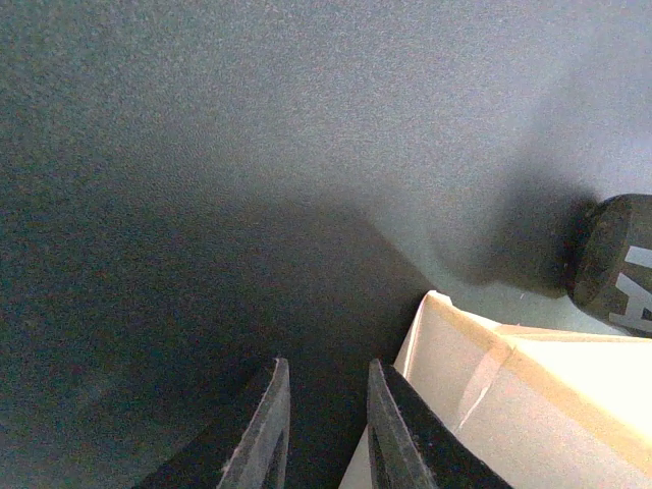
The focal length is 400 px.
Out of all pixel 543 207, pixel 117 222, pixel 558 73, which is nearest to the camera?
pixel 117 222

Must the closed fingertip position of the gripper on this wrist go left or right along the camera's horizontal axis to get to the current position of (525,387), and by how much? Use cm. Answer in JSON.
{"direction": "right", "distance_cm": 5.0}

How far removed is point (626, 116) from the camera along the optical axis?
0.194m

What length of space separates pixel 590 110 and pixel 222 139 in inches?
6.46

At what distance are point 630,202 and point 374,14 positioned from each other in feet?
0.543

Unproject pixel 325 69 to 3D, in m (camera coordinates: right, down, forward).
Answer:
(-0.001, -0.036, 0.080)

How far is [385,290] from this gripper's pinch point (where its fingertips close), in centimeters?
3.3

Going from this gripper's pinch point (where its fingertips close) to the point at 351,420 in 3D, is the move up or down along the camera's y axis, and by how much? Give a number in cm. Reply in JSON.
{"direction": "down", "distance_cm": 2.2}

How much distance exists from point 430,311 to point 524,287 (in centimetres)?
7.9

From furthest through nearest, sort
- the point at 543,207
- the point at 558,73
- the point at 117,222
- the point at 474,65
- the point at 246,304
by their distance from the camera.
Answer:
the point at 543,207 > the point at 558,73 > the point at 474,65 > the point at 246,304 > the point at 117,222

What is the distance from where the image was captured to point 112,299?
68 mm

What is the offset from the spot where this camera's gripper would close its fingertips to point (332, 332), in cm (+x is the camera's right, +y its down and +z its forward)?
(0.1, -1.0, 1.2)

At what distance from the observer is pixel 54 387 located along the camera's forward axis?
0.067 m

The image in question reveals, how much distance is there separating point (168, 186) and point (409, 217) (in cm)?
6.7

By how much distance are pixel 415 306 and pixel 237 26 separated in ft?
0.309

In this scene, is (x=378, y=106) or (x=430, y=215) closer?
(x=378, y=106)

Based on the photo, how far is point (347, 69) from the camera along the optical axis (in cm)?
8.3

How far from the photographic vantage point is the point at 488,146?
0.126 metres

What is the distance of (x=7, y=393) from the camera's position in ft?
0.207

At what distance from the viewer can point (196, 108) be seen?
6.7 centimetres

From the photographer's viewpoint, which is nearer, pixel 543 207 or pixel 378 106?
pixel 378 106

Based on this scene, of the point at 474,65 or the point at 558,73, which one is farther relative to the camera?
the point at 558,73

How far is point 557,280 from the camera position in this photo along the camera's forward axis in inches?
8.18

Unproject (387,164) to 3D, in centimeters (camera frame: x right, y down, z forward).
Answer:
(1.5, -2.1, 10.0)

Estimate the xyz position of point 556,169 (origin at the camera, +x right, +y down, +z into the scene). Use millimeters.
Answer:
(94, -32, 163)

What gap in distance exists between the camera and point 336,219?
0.095 meters

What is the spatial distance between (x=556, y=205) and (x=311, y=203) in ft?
0.446
